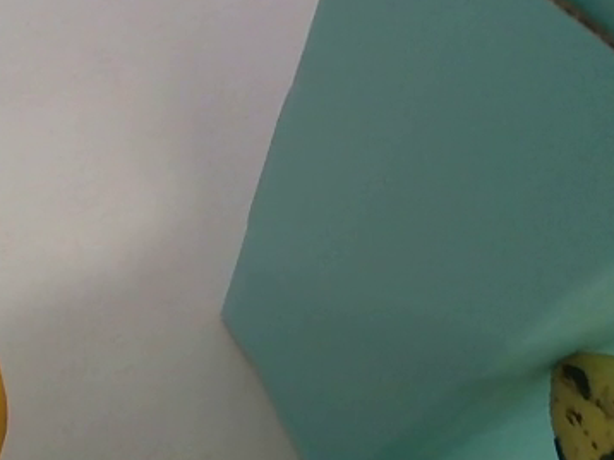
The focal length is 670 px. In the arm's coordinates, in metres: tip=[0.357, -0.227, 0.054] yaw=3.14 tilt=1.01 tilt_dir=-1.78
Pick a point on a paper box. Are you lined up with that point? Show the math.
Paper box: pixel (482, 205)
Going straight down, the gripper lands at: (216, 419)
Offset right in the picture ~ 0.007 m
Offset up in the picture ~ 0.011 m
Picture right, in the arm's axes = (cos(yaw), sin(yaw)) = (cos(3.14), sin(3.14)) = (-1.000, 0.002)
Picture up, in the arm's axes = (-sin(yaw), cos(yaw)) = (-0.002, -1.000)
Move = offset right * picture right + offset up * picture up = 0.007 * (-1.000, 0.002) + 0.011 * (-0.002, -1.000) = (-0.007, -0.011) m
New position = tip + move = (0.357, -0.227) + (-0.007, -0.011) = (0.350, -0.238) m
Length of the move = sqrt((-0.007)**2 + (-0.011)**2) = 0.013 m
Lined up (within 0.02 m)? 0.013 < 0.02, so yes
